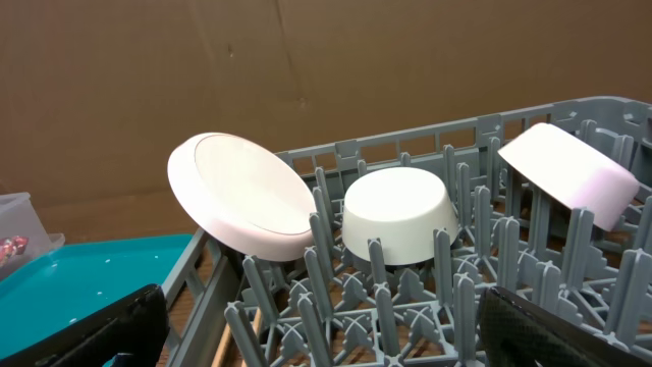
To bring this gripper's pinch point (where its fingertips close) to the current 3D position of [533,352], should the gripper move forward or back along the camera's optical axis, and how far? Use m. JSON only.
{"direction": "back", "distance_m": 0.022}

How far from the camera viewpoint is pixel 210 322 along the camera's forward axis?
28.9 cm

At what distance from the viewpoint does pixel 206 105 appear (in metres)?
0.614

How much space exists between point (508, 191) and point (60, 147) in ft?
2.757

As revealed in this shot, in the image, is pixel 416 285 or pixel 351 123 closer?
pixel 416 285

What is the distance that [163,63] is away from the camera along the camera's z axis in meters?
0.588

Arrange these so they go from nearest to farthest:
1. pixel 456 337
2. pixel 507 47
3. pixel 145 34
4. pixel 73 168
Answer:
1. pixel 456 337
2. pixel 507 47
3. pixel 145 34
4. pixel 73 168

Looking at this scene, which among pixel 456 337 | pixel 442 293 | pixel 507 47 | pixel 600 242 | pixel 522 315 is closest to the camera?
pixel 522 315

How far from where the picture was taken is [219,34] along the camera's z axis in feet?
1.817

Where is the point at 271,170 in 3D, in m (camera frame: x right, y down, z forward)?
(-0.062, -0.013, 0.402)

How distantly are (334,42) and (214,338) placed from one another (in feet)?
1.501

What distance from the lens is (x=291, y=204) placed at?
371 mm

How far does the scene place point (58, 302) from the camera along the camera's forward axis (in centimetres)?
43.0

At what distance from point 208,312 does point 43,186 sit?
2.376 ft

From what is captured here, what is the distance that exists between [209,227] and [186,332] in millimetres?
85

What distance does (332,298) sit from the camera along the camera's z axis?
1.114 feet

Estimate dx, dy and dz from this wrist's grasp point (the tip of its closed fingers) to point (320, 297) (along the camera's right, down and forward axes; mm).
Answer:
(-2, 66, 194)

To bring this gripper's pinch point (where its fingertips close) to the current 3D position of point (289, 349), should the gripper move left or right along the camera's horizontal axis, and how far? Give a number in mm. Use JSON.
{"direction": "left", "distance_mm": 28}

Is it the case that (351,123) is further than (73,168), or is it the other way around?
(73,168)

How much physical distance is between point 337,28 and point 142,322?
1.749 feet

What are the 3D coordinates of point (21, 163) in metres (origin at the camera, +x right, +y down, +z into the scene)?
(-0.675, -0.041, 0.734)

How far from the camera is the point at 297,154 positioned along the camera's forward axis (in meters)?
0.458

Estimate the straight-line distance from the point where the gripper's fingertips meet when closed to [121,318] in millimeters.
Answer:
50

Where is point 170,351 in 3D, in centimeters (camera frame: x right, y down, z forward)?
(-11.2, 12.5, 24.1)

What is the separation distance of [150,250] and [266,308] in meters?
0.288

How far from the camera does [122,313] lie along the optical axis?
0.075 m

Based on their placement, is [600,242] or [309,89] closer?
[600,242]
